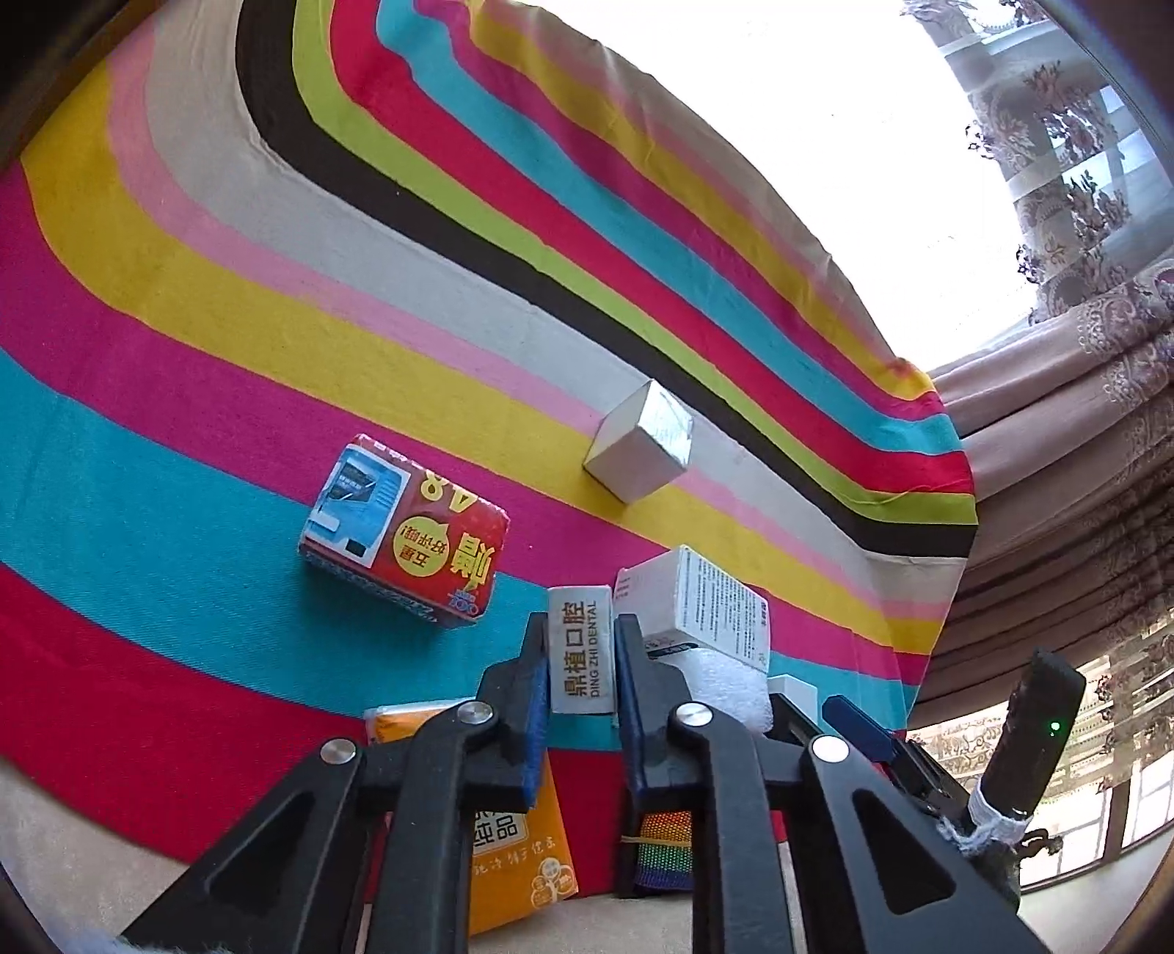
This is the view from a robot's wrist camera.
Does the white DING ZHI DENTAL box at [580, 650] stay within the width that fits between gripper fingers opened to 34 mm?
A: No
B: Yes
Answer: B
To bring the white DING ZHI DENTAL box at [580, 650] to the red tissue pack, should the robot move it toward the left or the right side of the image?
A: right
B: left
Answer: B
